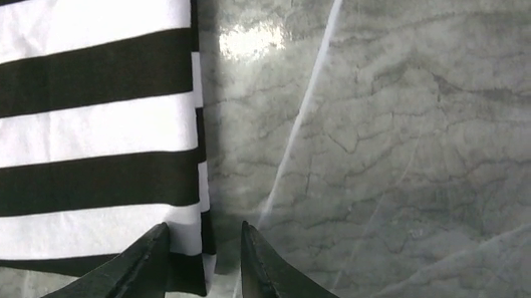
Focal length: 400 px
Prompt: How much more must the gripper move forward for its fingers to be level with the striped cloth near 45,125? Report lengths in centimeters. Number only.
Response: 3.4

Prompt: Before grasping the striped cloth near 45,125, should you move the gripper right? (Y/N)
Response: N

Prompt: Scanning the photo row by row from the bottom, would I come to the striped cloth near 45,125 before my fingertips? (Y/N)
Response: N

